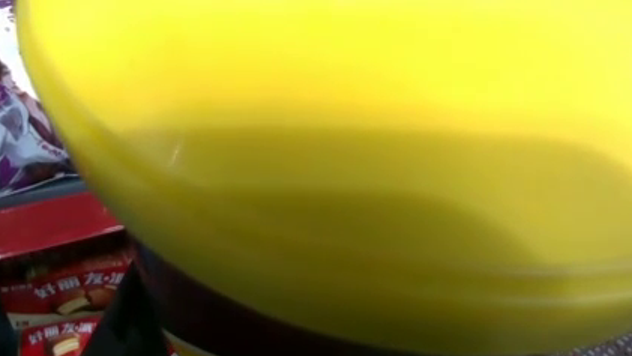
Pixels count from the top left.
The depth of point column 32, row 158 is 36.9 centimetres.
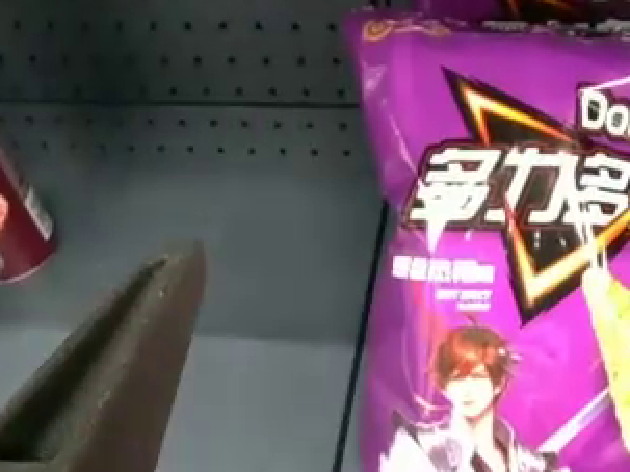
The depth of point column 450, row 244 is 27.6 centimetres.
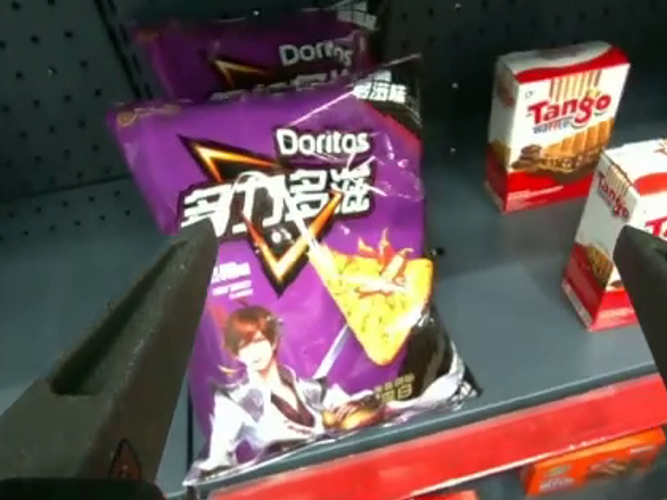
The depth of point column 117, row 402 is 7.8 centimetres.
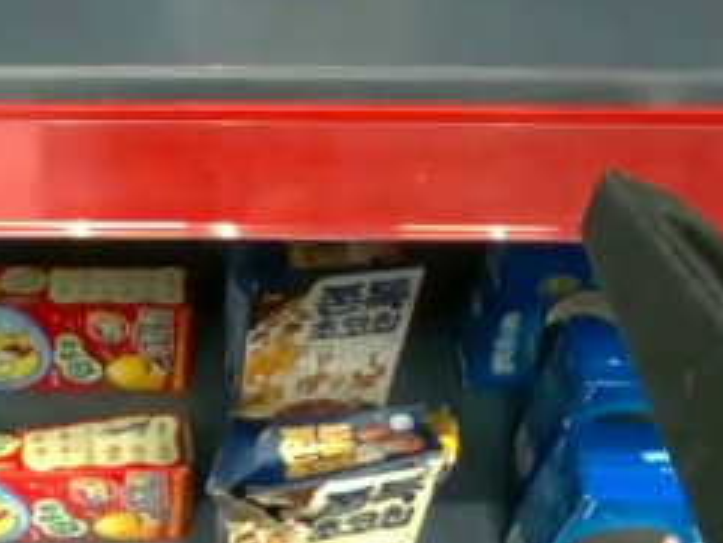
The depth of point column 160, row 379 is 67.8 centimetres.
